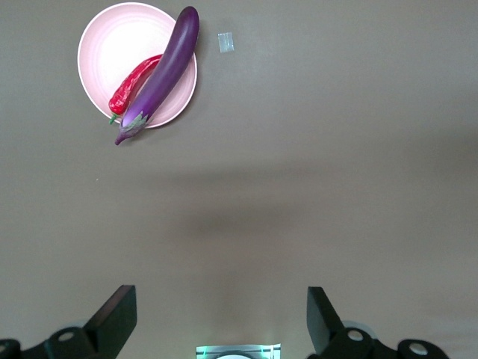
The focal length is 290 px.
The long glossy purple eggplant: left or right of the hand? -> left
I need the distance between the fingertips and the thin red chili pepper. No need to be exact. -> roughly 428 mm
How much farther forward along the gripper's pointing direction is the long glossy purple eggplant than the fingertips? No need to be exact. -> roughly 307 mm
Report the long glossy purple eggplant's offset above or below the gripper's aim line in the end effector's frame. No need to be exact. -> up: 222 mm
